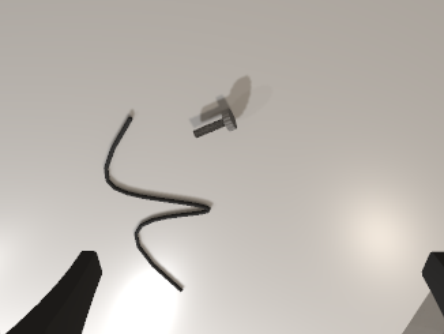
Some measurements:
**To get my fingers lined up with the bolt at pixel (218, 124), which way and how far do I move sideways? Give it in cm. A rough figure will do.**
left by 2 centimetres

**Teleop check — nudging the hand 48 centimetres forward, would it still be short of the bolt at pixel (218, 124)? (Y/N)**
N

